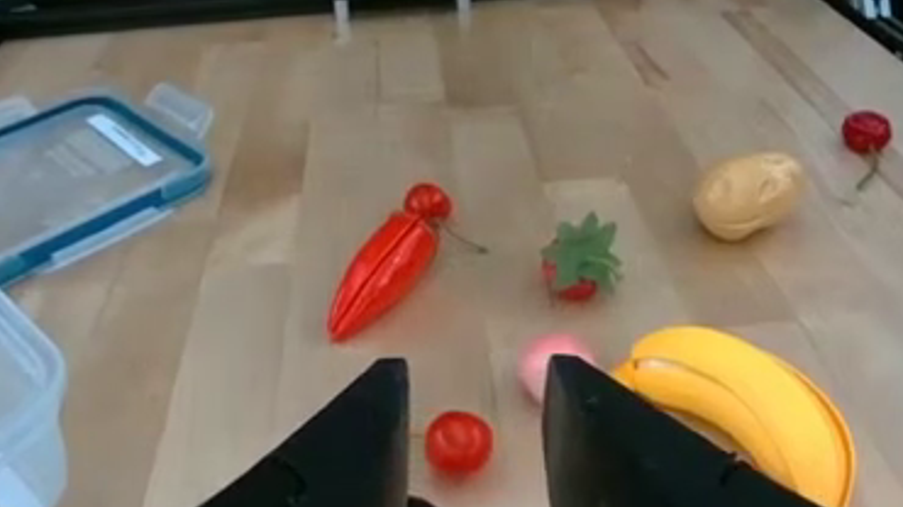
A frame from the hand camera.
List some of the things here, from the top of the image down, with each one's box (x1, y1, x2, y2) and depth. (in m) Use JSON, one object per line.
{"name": "red strawberry", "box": [842, 110, 893, 190], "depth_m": 0.458}
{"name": "brown potato", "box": [693, 154, 805, 241], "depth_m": 0.390}
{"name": "red cherry tomato", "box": [405, 183, 452, 222], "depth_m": 0.422}
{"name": "red chili pepper", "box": [327, 212, 439, 341], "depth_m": 0.381}
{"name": "red strawberry", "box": [542, 212, 620, 302], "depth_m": 0.364}
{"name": "red cherry tomato", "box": [425, 412, 493, 475], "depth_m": 0.293}

